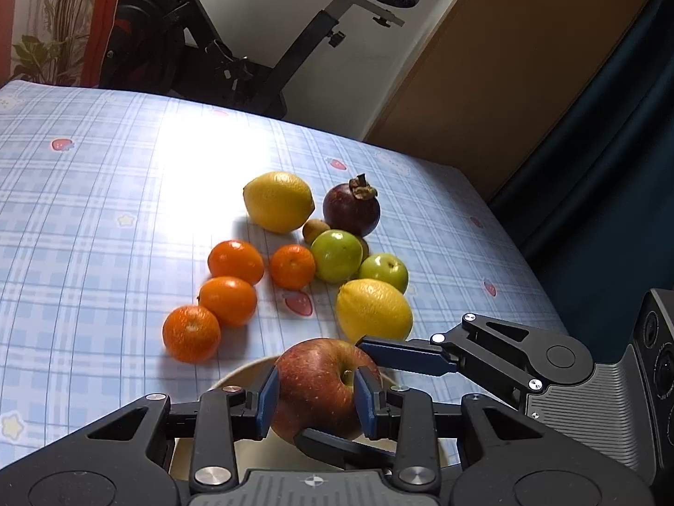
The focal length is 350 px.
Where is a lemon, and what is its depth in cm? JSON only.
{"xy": [279, 202], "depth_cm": 28.7}
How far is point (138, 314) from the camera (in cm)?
21.9
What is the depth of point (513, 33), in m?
0.432
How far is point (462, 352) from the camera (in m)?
0.172
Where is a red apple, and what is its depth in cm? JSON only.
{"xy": [315, 371], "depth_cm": 14.2}
